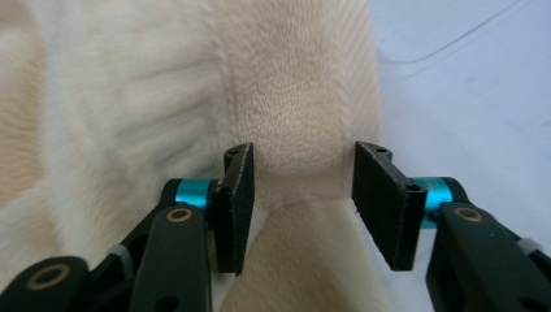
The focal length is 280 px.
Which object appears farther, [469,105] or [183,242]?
[469,105]

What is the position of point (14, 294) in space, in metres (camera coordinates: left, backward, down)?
(0.046, -0.049, 0.024)

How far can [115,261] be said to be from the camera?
0.199 ft

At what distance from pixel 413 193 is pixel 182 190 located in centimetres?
6.2

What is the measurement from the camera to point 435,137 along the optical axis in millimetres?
134

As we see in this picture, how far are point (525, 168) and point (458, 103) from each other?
4.0 centimetres

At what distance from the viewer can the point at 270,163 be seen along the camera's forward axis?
0.374ft

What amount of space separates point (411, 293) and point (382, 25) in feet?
0.464

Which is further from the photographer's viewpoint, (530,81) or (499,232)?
(530,81)

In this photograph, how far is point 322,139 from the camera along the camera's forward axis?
11.0cm

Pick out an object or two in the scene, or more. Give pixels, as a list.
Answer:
- towel (293, 103)

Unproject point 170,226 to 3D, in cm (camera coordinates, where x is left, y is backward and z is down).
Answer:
(2.4, -6.5, 1.6)

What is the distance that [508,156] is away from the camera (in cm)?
12.6

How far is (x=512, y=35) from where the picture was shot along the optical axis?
150mm

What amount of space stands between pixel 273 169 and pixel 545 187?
4.56 inches

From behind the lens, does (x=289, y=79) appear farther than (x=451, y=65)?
No

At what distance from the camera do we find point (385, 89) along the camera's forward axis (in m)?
0.148

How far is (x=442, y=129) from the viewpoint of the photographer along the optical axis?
135mm
